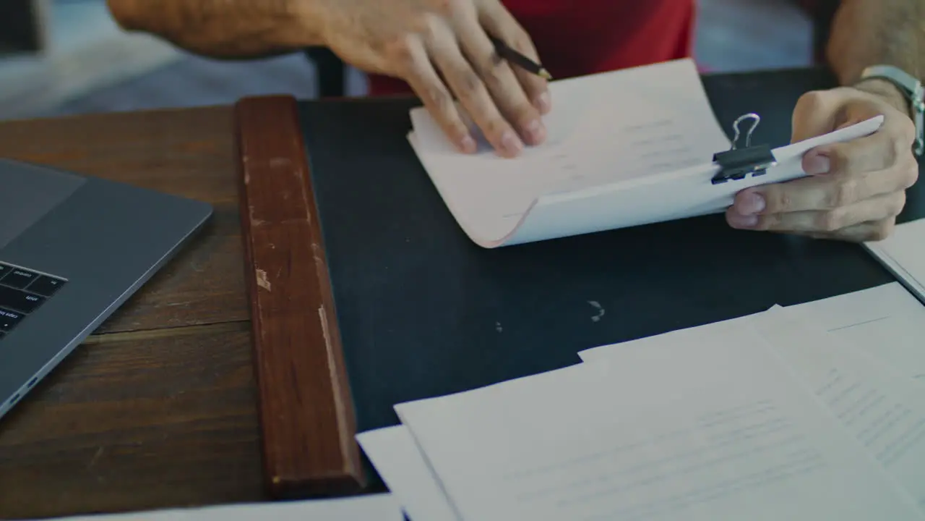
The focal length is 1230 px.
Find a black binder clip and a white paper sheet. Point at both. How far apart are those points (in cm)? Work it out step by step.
Black binder clip: pixel (743, 157), depth ≈ 67.6 cm
White paper sheet: pixel (651, 445), depth ≈ 59.1 cm
Difference in the image plane ≈ 15.9 cm
Depth difference = 67.6 − 59.1 = 8.5 cm
Total distance = √(difference in the image plane² + depth difference²) = √(15.9² + 8.5²) = 18.0 cm
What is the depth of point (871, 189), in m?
0.724
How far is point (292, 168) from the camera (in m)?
0.740
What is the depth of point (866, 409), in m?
0.620
